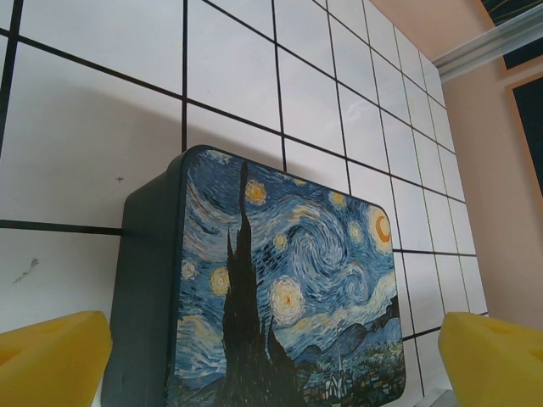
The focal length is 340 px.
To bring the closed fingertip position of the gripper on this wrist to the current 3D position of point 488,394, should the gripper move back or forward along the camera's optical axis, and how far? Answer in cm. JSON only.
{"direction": "back", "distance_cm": 1.9}

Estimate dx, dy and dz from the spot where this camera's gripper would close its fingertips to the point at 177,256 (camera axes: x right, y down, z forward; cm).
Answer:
(-3.7, -1.4, 3.7)

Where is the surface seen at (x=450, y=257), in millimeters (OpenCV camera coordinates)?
(284, 82, 523)

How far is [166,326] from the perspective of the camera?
0.124m

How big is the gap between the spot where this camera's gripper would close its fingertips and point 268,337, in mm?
63

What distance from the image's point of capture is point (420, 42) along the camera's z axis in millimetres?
657

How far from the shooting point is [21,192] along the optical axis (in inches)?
6.39

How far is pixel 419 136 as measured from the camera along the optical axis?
0.544 meters

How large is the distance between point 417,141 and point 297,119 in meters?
0.294

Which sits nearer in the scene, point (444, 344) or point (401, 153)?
point (444, 344)

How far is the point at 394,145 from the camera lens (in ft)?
1.538

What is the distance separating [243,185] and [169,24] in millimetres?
163

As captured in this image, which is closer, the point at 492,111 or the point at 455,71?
the point at 492,111

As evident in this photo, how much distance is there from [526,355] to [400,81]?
1.808ft

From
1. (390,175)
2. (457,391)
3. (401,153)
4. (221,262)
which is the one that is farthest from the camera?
(401,153)

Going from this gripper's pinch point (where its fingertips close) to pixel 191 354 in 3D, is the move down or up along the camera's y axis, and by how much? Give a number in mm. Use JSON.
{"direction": "down", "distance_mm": 21}

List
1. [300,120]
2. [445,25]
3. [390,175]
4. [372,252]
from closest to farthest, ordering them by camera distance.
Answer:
1. [372,252]
2. [300,120]
3. [390,175]
4. [445,25]

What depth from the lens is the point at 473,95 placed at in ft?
2.293

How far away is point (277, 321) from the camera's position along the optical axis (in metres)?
0.157

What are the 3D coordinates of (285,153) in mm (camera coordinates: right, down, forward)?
(14, -47, 304)

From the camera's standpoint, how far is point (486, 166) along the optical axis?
66.1cm

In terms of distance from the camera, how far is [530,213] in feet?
1.977

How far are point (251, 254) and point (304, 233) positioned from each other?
3.9cm

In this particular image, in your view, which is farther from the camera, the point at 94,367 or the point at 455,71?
the point at 455,71

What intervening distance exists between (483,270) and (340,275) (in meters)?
0.577

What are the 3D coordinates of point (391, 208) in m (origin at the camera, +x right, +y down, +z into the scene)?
(0.153, 0.003, 0.421)
